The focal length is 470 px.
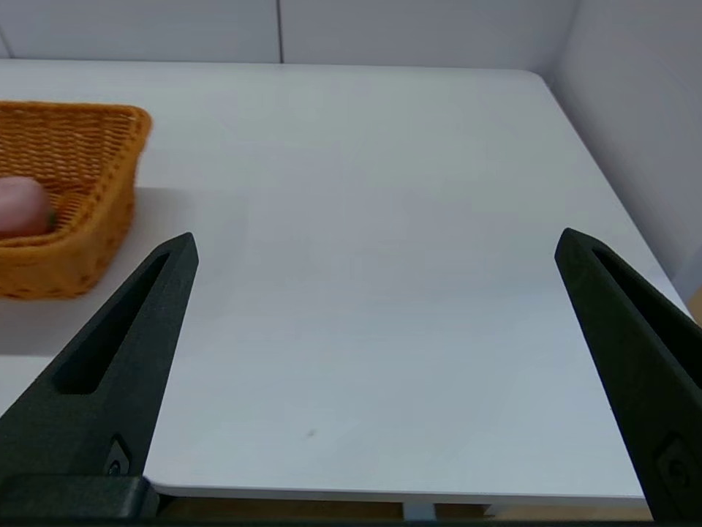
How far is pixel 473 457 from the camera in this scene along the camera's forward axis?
0.268 m

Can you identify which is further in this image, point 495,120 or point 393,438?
point 495,120

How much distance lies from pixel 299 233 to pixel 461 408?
0.629 ft

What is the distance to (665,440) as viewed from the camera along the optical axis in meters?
0.084

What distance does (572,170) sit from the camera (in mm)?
479

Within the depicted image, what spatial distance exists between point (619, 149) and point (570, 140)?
0.168ft

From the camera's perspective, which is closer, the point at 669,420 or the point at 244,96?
the point at 669,420

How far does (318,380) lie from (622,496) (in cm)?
17.9

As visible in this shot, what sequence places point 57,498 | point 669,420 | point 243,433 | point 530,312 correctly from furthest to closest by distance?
1. point 530,312
2. point 243,433
3. point 669,420
4. point 57,498

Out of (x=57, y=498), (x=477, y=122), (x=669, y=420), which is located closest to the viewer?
(x=57, y=498)

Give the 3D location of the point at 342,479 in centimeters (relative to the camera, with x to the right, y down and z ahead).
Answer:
(-0.5, 11.8, 25.7)

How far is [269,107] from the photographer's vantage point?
552 mm

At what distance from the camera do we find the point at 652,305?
0.322 feet

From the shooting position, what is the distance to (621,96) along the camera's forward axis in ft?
1.608

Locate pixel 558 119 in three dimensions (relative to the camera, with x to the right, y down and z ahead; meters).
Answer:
(0.238, -0.166, 0.552)

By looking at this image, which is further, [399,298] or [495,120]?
[495,120]

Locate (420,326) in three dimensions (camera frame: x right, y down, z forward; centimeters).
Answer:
(4.9, 4.4, 33.4)

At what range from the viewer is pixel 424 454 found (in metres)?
0.269

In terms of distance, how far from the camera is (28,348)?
1.007 feet

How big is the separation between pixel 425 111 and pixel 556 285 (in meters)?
0.279

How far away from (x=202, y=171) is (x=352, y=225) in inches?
6.43

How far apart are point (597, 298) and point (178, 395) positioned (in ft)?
0.831

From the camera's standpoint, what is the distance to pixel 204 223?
402 mm
